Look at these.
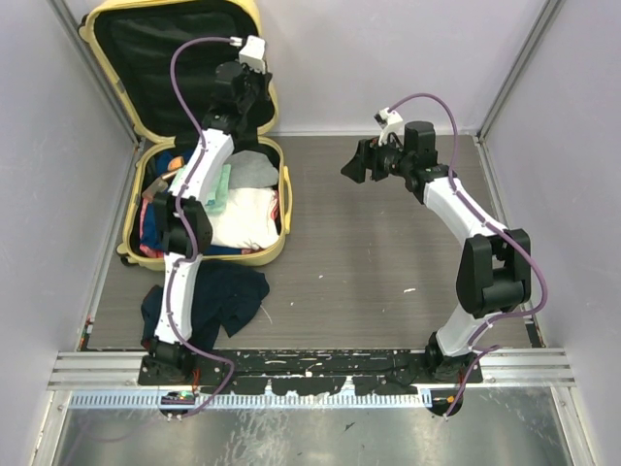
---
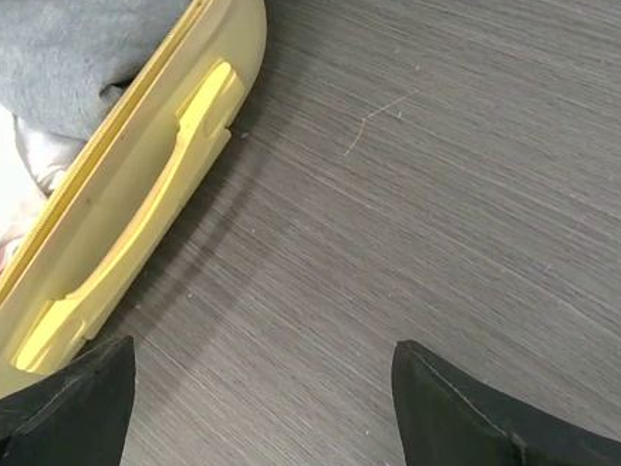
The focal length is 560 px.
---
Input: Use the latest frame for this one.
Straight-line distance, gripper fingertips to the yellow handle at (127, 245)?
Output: ~19.4 centimeters
